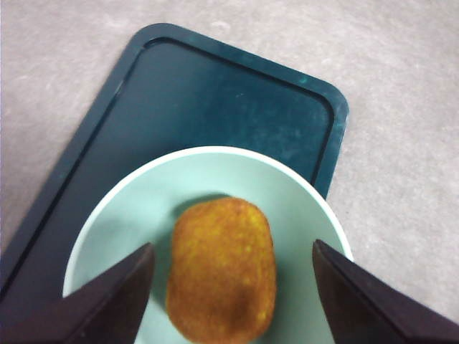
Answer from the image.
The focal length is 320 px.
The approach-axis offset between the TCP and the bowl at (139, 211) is 4.2 cm.
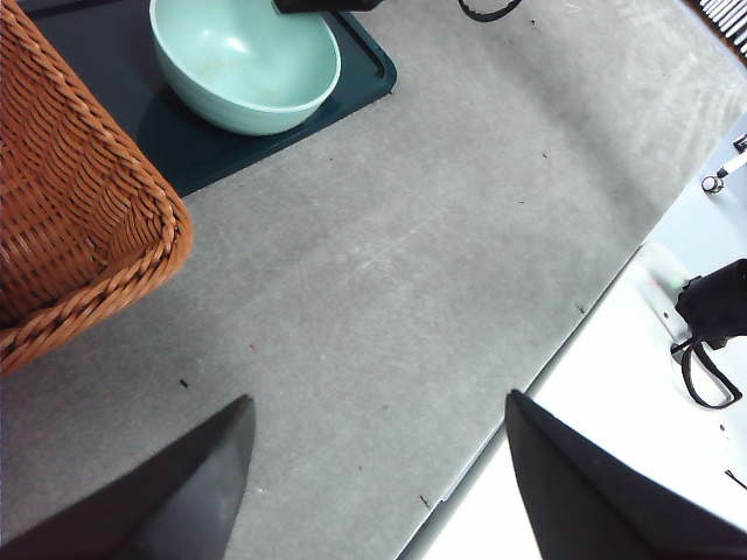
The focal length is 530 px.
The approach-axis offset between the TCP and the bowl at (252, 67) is 32.3 cm.
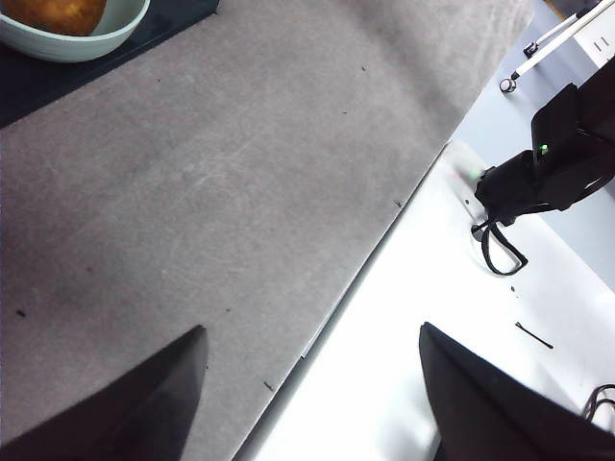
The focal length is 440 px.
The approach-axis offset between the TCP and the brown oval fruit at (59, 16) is 21.8 cm.
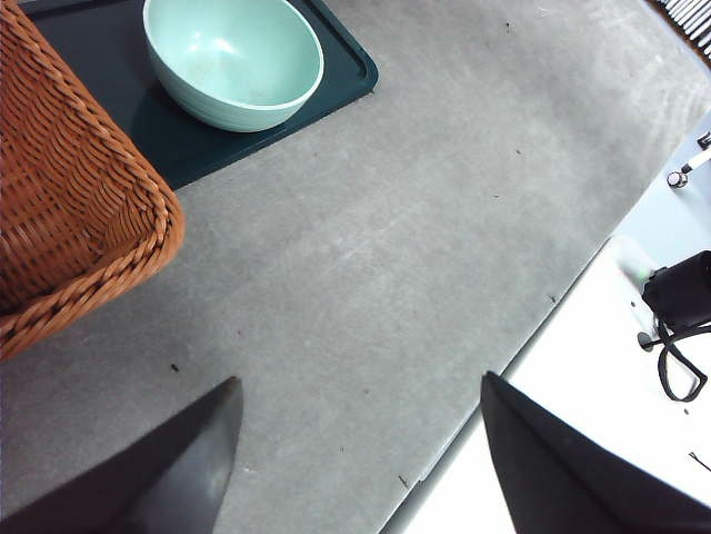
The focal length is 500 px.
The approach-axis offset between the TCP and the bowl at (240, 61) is 32.5 cm.
